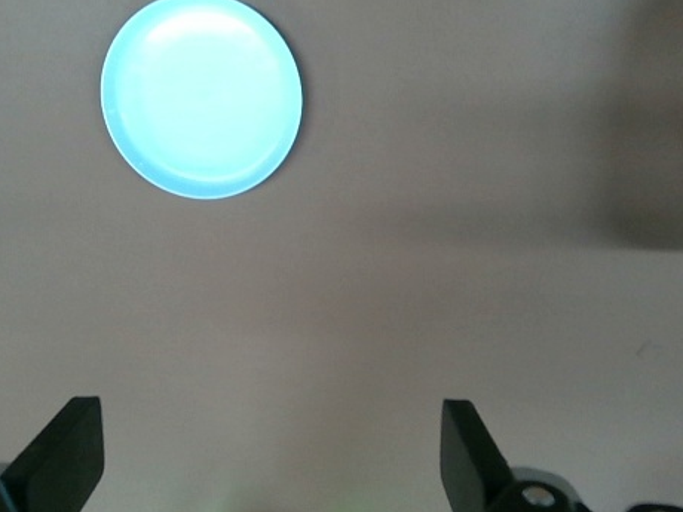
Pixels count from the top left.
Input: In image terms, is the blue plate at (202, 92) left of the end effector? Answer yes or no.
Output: Yes
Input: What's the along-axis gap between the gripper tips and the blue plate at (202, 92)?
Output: Something like 38.0 centimeters.
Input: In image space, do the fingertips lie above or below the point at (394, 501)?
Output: In the photo, the fingertips are above the point at (394, 501).
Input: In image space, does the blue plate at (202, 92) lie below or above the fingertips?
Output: The blue plate at (202, 92) appears above the fingertips in the picture.
